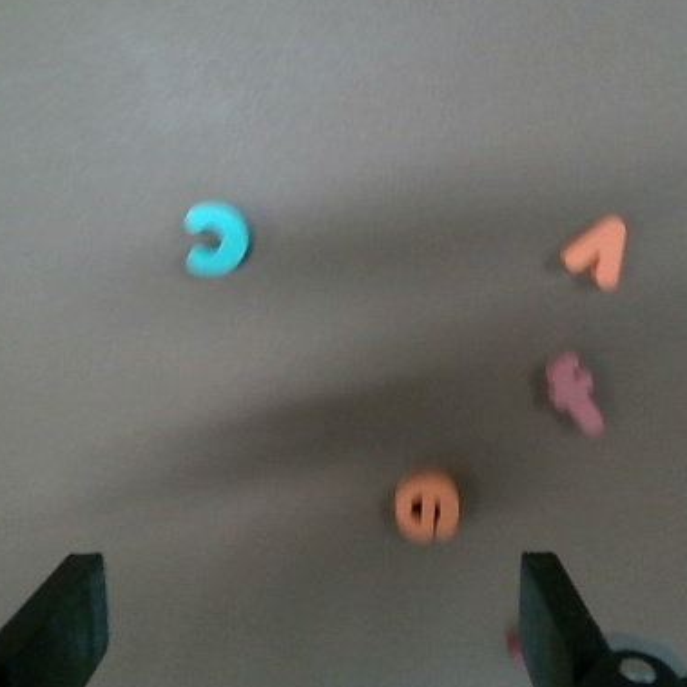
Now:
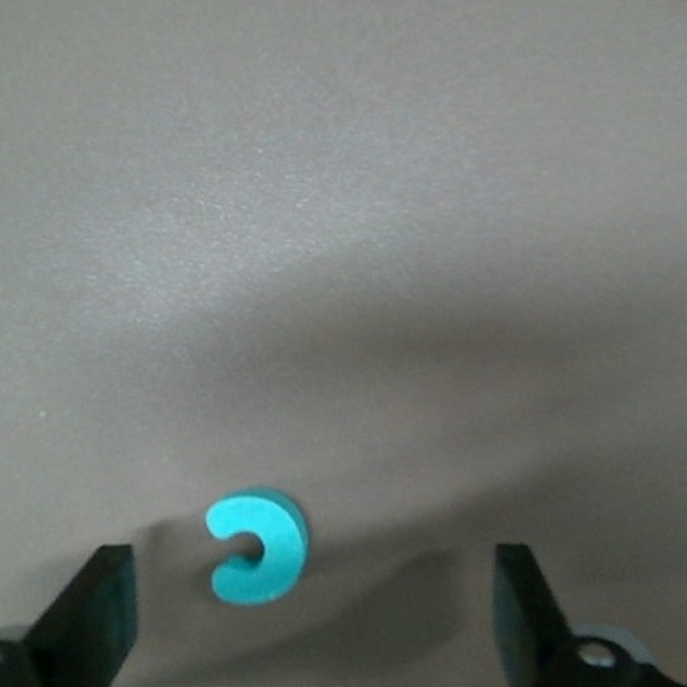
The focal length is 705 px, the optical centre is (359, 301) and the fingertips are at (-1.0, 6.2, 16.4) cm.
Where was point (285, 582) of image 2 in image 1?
[232, 263]
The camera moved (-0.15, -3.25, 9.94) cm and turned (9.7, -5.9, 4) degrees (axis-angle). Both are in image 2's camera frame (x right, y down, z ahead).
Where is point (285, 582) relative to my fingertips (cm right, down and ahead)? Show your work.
In image 1: (232, 263)
Lens distortion: small
With the camera's turn undone = (232, 263) rotated by (-9.7, 5.9, -4) degrees = (307, 389)
Shift in y = 389 - 582 = -193 px
Pixels from centre = 389 - 301 = 88 px
Depth = (focal length * move down - pixels from centre * move ahead) / shift = (705 * (-3.25) - 88 * 9.94) / (-193) = (-2291.25 - 874.72) / (-193) = -3165.97 / (-193) = 16.4 cm
Right of the camera = (x - centre x) * depth / focal length = (285 - 359) * 16.4 / 705 = -1.7 cm
Down from the camera = (y - centre y) * depth / focal length = (582 - 301) * 16.4 / 705 = 6.5 cm
Offset = (right, down, depth) - fingertips = (-1.7, 6.5, 16.4) - (-1.0, 6.2, 16.4) = (-0.7, 0.3, 0.0) cm
If I closed now, would that point be between the fingertips? yes
